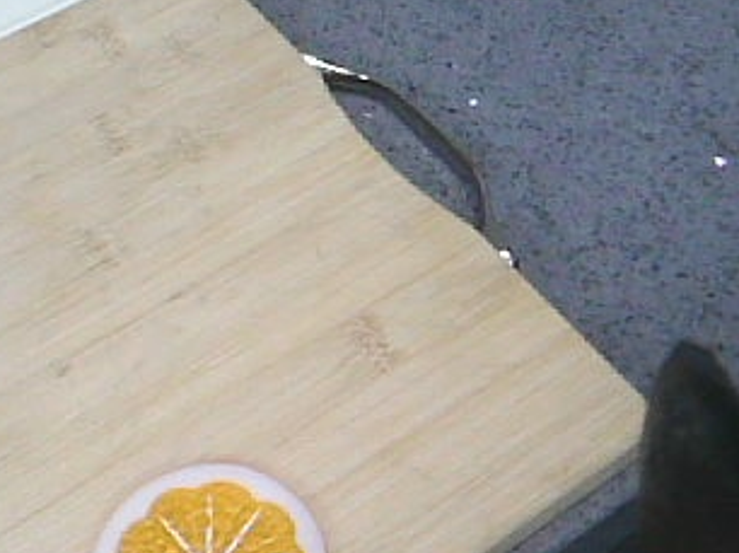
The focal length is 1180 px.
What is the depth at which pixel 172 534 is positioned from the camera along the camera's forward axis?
296 mm

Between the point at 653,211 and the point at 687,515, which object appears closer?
the point at 687,515

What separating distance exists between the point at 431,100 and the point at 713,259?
0.106 metres

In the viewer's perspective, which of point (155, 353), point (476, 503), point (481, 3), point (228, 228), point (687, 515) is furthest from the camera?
point (481, 3)

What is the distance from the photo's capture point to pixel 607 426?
0.318 metres

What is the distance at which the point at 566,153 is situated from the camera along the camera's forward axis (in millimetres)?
390

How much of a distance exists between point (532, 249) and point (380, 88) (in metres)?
0.079

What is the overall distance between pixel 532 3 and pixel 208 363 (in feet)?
0.625

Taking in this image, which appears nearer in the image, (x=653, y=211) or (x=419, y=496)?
(x=419, y=496)

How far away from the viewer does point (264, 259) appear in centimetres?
34.7

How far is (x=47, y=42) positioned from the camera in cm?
39.9

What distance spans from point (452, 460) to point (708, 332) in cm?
9.1

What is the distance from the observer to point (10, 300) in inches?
13.34

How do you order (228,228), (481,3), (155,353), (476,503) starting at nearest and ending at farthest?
1. (476,503)
2. (155,353)
3. (228,228)
4. (481,3)

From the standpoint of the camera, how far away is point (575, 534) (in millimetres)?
314

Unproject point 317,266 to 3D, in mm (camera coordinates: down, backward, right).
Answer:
(-3, -346, -15)

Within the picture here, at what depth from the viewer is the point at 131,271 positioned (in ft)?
1.132

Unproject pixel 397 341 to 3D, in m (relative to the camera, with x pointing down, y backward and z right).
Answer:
(0.018, -0.331, 0.008)

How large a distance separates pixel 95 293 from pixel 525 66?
170 millimetres

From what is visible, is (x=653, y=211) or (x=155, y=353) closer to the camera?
(x=155, y=353)

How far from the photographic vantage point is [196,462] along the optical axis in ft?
1.016

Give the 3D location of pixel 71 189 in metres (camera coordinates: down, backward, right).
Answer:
(-0.027, -0.362, -0.093)

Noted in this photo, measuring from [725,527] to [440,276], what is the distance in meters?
0.249
